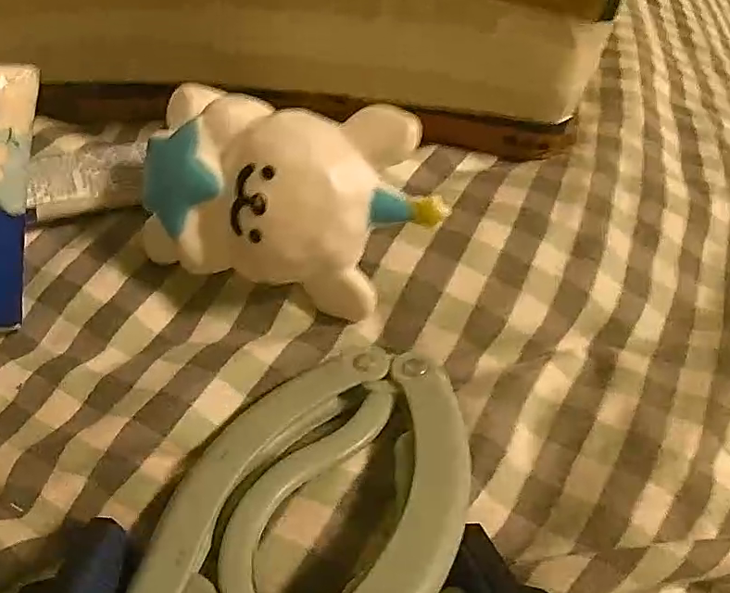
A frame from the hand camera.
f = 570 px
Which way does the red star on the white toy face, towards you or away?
Towards you, but it's blue, not red.

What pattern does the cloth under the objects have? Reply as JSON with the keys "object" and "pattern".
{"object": "cloth", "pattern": "checkered"}

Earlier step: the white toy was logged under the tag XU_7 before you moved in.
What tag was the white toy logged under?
The white toy was logged under the tag XU_7.

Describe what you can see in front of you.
A white toy with a smiling face, a blue star and a small party hat lies on its side on a checkered cloth. Behind it is a large beige object with a brown lower edge, and a partly visible item with a blue lower part is at the left. Your pale green gripper is at the bottom of the view.

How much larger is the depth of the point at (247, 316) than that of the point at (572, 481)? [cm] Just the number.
2.8

